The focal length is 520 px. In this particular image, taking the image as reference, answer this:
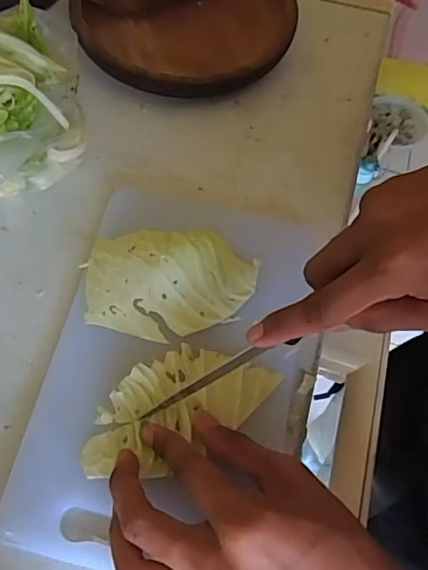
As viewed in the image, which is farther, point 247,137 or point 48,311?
point 247,137

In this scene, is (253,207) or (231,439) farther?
(253,207)

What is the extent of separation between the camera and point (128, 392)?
0.298 m

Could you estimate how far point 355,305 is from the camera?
0.254 m

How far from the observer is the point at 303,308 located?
0.893 feet

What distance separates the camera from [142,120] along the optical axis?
416mm

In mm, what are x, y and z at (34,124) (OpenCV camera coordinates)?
(-131, -117, 365)

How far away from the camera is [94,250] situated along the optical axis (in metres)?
0.344

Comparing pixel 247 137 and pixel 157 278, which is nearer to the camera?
pixel 157 278

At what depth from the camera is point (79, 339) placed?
12.69 inches

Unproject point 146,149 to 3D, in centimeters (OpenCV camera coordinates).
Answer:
(-5.5, -10.6, 40.3)

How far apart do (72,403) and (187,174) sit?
0.630 feet

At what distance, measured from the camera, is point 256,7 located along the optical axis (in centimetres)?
45.9

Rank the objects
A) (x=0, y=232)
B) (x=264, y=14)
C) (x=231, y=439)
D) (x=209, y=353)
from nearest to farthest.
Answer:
(x=231, y=439)
(x=209, y=353)
(x=0, y=232)
(x=264, y=14)

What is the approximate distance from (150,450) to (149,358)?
0.058 metres

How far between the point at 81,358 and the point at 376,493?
0.769ft

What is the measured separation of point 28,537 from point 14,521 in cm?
1.1

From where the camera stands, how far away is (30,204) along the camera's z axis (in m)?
0.367

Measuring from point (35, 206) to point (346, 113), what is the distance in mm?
267

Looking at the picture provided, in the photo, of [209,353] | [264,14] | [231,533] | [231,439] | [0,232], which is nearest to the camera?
[231,533]

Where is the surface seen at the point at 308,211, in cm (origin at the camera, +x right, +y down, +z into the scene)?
(6.8, -5.4, 39.3)

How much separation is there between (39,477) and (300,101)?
1.166ft

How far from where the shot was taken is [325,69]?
1.529 feet
